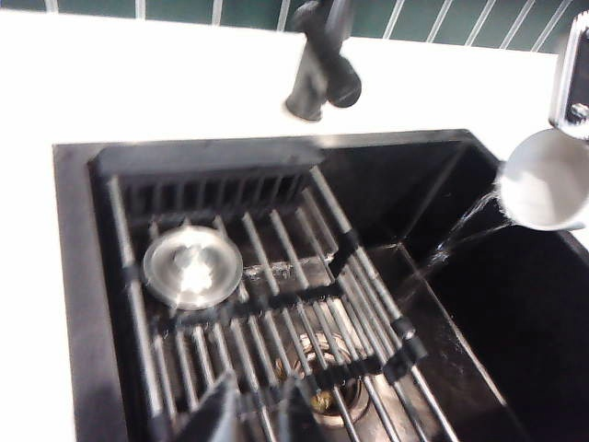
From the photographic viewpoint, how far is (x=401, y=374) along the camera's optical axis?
33.8 cm

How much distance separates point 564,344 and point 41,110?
58.4cm

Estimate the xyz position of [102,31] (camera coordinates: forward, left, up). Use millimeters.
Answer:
(410, 195, 186)

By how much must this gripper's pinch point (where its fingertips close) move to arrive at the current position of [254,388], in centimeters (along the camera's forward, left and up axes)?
(23.3, 2.8, -9.2)

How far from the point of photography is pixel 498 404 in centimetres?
53.0

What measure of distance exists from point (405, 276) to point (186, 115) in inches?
15.62

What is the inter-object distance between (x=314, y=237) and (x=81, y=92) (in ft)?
0.897

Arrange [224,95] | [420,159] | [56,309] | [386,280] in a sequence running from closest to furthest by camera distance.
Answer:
[56,309], [224,95], [420,159], [386,280]

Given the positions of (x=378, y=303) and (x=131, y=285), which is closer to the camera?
(x=131, y=285)

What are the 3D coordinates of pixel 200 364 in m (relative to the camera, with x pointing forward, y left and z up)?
(0.334, 0.081, -0.113)

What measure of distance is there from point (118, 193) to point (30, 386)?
0.160 m

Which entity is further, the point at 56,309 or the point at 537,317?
the point at 537,317

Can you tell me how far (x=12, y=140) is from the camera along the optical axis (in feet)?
1.145

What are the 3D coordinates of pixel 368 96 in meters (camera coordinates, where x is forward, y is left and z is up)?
(0.571, -0.090, 0.172)

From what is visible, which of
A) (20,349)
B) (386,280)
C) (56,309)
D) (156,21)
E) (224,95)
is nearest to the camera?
(20,349)

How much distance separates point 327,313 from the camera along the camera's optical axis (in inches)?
15.84

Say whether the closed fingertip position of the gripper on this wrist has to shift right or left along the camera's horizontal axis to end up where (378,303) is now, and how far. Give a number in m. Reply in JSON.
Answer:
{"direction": "right", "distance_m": 0.075}

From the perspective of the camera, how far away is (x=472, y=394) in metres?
0.532

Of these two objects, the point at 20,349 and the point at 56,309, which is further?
the point at 56,309

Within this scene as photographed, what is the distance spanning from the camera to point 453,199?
22.80 inches

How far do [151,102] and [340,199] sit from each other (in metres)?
0.248

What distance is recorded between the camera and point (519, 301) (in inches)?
19.98

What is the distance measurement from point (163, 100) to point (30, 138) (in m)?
0.133

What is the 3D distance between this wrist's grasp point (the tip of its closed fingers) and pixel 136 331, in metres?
0.208

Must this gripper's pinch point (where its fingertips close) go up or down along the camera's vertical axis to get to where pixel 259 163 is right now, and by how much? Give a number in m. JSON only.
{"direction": "up", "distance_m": 0.095}

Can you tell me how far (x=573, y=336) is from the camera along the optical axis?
0.453 meters

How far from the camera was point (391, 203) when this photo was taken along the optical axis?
592mm
